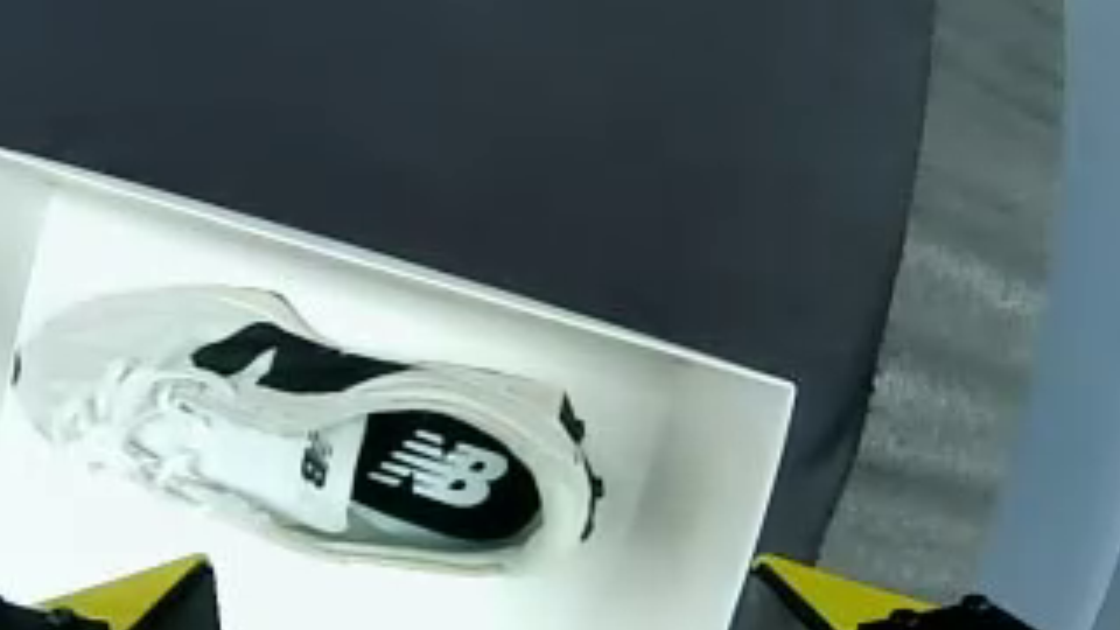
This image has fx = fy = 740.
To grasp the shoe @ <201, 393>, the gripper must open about 83 mm.
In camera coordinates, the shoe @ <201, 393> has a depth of 290 mm.
